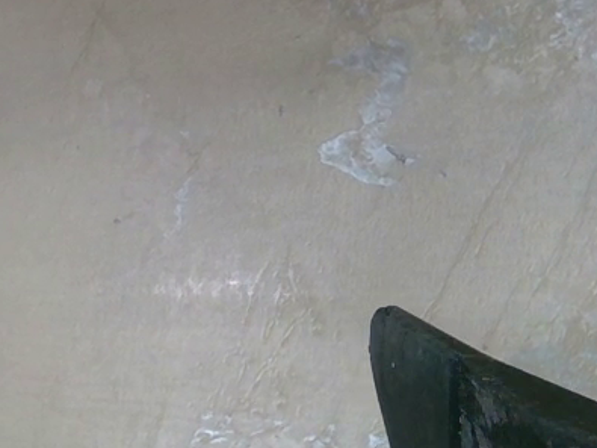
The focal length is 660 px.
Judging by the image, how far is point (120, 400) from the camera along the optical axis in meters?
0.294

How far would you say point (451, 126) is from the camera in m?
0.263

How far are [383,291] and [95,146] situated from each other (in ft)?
0.505

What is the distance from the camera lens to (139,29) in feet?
1.021

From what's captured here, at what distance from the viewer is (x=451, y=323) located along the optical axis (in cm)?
25.5

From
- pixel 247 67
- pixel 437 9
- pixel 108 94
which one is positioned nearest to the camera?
pixel 437 9

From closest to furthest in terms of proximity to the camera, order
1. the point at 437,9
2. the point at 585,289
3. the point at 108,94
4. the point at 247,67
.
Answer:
the point at 585,289
the point at 437,9
the point at 247,67
the point at 108,94

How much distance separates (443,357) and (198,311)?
0.610 feet

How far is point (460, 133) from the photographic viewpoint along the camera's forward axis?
0.858 ft

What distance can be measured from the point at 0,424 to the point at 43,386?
3.5cm

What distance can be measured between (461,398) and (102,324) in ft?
0.752

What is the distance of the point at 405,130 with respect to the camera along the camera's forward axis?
268 millimetres

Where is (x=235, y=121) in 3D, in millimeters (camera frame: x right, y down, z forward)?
(-29, -45, 290)

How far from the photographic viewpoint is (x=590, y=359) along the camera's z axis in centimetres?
24.0

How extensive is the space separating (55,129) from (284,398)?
0.175 metres

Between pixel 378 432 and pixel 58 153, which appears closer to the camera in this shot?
pixel 378 432

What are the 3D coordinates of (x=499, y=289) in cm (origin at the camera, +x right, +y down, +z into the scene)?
(7.1, 2.4, 25.1)

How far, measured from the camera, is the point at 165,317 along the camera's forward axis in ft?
0.955

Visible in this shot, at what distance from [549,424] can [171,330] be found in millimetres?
223

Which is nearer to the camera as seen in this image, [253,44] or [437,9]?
[437,9]

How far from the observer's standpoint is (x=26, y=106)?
12.94 inches

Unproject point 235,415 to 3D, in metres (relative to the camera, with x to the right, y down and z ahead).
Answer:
(-0.028, 0.081, 0.276)
